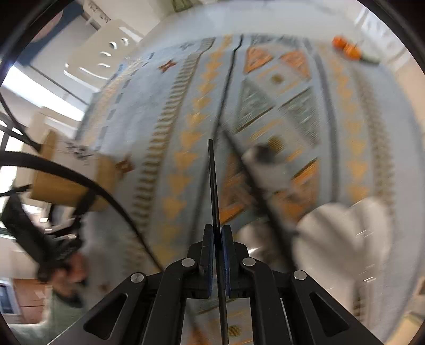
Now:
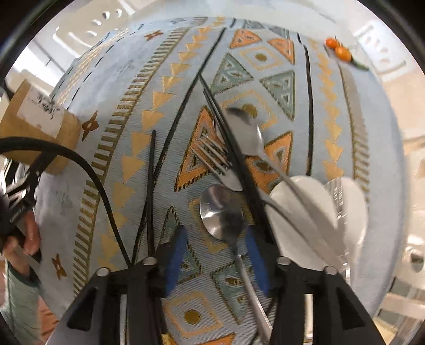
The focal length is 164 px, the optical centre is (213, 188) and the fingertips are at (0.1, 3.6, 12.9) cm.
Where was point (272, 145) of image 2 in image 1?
[300, 176]
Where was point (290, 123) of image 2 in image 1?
[316, 148]
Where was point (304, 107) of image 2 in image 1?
[326, 128]
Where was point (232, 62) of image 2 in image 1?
[250, 89]
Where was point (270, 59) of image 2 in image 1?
[286, 79]
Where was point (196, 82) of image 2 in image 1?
[221, 118]
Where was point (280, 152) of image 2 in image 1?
[308, 181]
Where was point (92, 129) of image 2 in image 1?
[128, 170]
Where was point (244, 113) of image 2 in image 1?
[270, 147]
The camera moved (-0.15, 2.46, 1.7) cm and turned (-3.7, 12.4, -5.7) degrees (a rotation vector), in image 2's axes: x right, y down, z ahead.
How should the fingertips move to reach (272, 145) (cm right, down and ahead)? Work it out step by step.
Match in image 1: (300, 176)
Lens distortion: too large to triangulate
Depth by eye ~ 13.9 cm
Right of the camera ~ 5.4 cm
Down from the camera ~ -3.9 cm
From the fingertips = (right, down, depth) - fingertips = (5.4, -3.9, 13.9) - (0.1, 3.6, 12.9) = (5.3, -7.5, 1.0) cm
Is that point where the fingertips would close? no
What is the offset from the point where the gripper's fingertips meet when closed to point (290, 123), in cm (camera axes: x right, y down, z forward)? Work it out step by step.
Match in image 1: (316, 148)
Lens distortion: too large to triangulate
Depth by eye ~ 14.1 cm
Right of the camera ~ 7.6 cm
Down from the camera ~ -6.5 cm
From the fingertips = (right, down, depth) - fingertips = (7.6, -6.5, 14.1) - (0.1, 3.6, 12.9) = (7.5, -10.1, 1.2) cm
Is that point where the fingertips would close? no
